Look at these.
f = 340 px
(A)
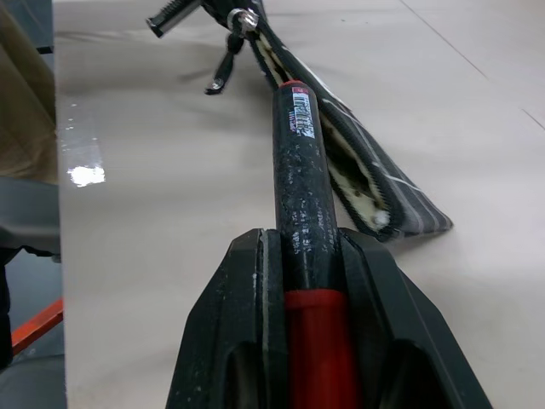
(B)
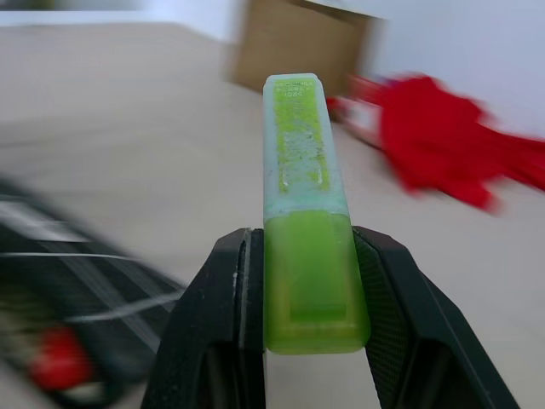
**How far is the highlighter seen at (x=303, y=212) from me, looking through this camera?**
Approximately 88 mm.

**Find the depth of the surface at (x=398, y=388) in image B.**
Approximately 63 mm.

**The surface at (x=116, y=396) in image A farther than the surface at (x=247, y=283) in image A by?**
Approximately 102 mm.

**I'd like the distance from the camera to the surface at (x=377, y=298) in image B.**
Approximately 70 mm.

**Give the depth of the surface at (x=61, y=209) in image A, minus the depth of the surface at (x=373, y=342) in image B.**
151 mm.

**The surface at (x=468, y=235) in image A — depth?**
Approximately 227 mm.

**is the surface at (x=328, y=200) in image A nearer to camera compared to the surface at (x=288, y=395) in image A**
No.

